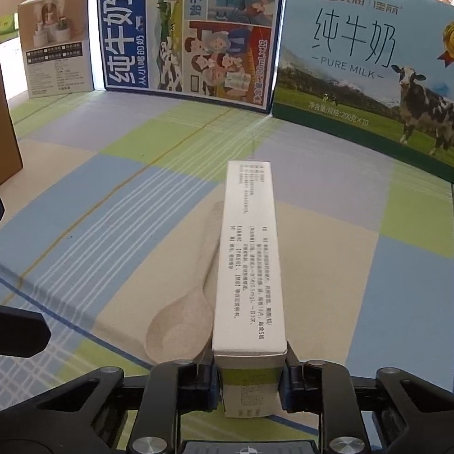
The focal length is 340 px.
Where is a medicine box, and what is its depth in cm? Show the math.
Position in the image: (249, 267)
Edges: (216, 289), (282, 289)
Size in pixels = 282 − 216 = 66 px
Real size ≈ 2.2 cm
Depth = focal length × real size ÷ size in pixels = 340 × 2.2 ÷ 66 = 11.3 cm
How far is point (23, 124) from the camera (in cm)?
38.3
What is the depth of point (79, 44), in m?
0.397
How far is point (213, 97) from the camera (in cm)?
41.9
